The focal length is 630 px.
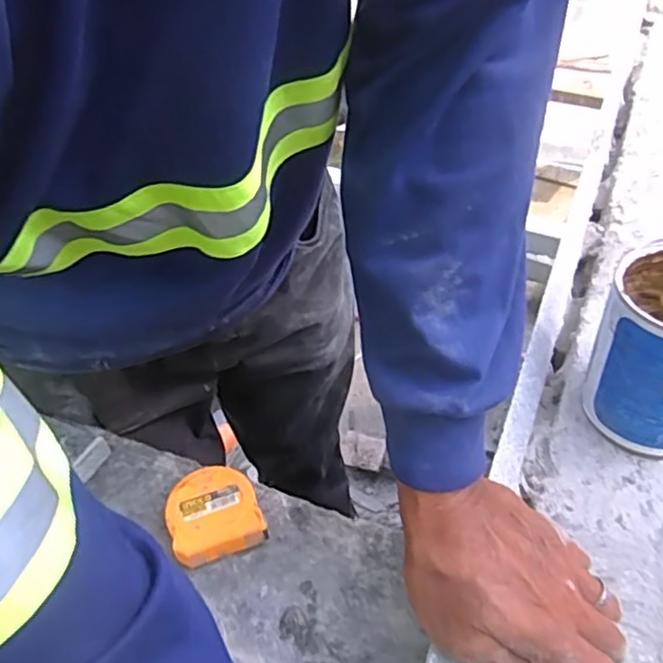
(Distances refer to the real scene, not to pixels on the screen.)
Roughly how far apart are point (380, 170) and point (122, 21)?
0.396ft

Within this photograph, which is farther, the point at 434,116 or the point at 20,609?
the point at 434,116

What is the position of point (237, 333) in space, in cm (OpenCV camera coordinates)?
(-7.5, 0.2, 53.5)

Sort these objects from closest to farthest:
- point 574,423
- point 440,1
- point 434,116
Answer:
point 440,1
point 434,116
point 574,423

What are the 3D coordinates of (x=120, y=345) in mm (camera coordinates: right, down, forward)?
(-147, 10, 468)

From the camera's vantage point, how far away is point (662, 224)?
0.655 metres

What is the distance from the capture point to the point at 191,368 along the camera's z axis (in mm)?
565

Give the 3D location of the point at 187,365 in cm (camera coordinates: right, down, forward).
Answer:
(-12.1, 2.9, 56.1)

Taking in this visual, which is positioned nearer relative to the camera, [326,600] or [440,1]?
[440,1]

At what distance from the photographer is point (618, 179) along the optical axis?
2.410ft

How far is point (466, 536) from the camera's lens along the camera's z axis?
0.331m

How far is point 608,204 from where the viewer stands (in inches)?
27.54

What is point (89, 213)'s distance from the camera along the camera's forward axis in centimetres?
30.3

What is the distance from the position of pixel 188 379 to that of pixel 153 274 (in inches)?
7.49

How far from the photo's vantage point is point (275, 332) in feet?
1.914

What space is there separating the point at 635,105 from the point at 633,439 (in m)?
0.618

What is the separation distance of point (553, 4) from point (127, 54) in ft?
0.580

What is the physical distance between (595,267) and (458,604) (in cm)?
42.2

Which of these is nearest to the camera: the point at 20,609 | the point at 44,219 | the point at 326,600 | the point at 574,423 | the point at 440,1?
the point at 20,609

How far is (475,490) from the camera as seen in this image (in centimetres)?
34.5

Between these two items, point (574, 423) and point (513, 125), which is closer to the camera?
point (513, 125)

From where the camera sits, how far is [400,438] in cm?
32.7

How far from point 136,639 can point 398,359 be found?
0.163m
